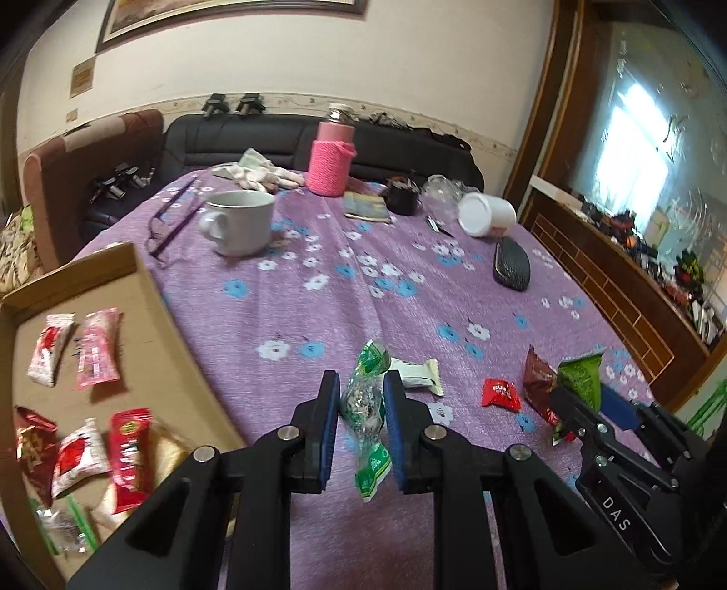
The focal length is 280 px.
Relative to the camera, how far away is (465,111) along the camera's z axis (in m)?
1.35

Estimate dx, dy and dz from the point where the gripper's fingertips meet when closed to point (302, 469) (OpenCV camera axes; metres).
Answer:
(-0.017, 0.012, -0.062)

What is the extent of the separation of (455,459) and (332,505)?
118 millimetres

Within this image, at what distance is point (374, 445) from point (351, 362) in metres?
0.12

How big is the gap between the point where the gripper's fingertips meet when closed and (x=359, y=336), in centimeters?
12.1

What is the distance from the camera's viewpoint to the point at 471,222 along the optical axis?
496 millimetres

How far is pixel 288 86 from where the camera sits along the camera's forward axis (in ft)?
3.88

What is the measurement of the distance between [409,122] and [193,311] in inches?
65.10

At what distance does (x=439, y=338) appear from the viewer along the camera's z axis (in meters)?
0.27

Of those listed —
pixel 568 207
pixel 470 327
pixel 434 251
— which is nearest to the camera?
pixel 470 327

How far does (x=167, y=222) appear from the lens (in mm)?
335

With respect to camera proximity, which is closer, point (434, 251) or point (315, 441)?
point (315, 441)

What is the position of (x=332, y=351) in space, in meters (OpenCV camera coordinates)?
(-0.024, 0.039, 0.233)

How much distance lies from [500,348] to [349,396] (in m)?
0.23

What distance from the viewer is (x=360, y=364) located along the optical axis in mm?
120

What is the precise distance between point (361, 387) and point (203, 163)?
1543 mm

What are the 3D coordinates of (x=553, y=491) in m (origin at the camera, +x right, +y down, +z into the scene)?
(0.049, 0.048, 0.047)

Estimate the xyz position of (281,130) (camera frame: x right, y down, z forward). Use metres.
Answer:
(-0.402, -0.885, 1.170)

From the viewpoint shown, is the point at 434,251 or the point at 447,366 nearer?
the point at 447,366

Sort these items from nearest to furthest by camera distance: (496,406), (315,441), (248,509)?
(248,509), (315,441), (496,406)

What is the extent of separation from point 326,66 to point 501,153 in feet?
4.08

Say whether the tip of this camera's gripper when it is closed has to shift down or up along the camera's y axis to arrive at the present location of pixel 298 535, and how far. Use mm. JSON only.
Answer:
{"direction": "down", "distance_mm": 100}

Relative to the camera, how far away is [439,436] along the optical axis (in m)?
0.08

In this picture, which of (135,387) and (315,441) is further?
(135,387)

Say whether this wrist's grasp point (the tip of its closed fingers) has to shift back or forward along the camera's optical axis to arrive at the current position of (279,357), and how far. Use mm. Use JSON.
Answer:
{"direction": "forward", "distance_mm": 89}

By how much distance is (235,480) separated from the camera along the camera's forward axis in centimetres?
6.3

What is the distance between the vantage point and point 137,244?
0.914ft
